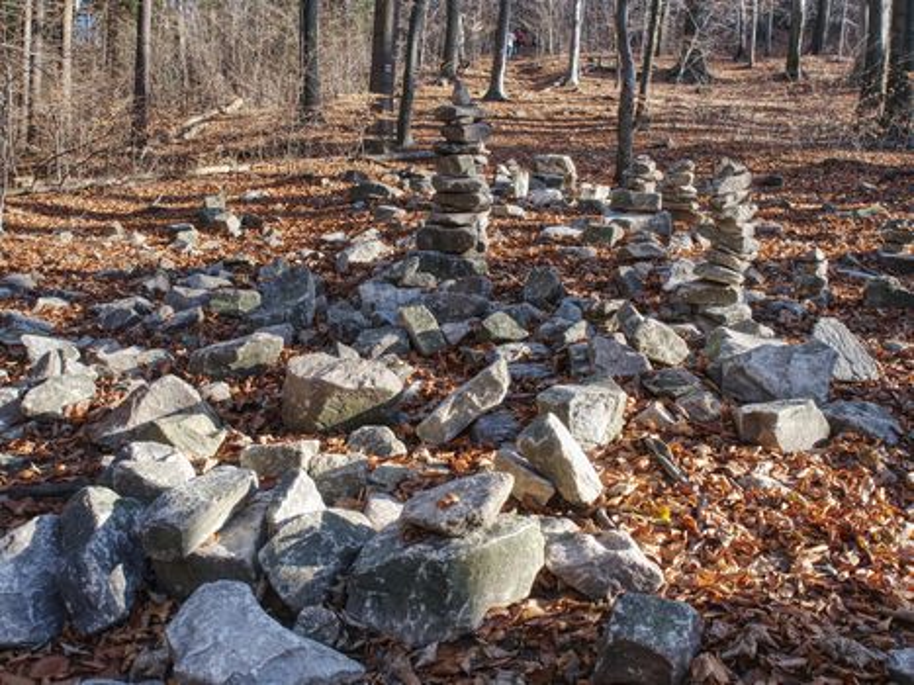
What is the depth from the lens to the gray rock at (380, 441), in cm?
528.9
